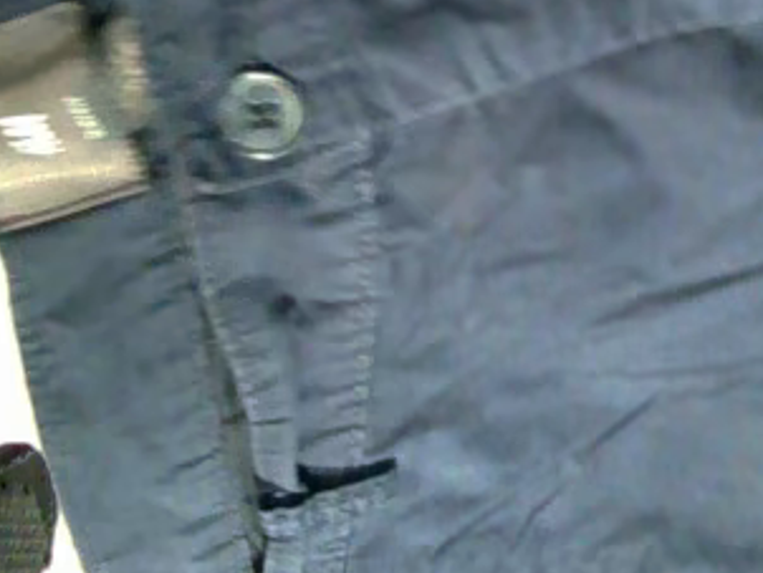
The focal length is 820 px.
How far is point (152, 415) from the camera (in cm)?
19.5
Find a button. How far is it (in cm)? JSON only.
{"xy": [264, 112], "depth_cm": 18.0}
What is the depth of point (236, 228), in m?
0.187
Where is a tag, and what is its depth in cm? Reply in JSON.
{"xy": [34, 114], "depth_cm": 15.8}
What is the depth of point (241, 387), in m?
0.204
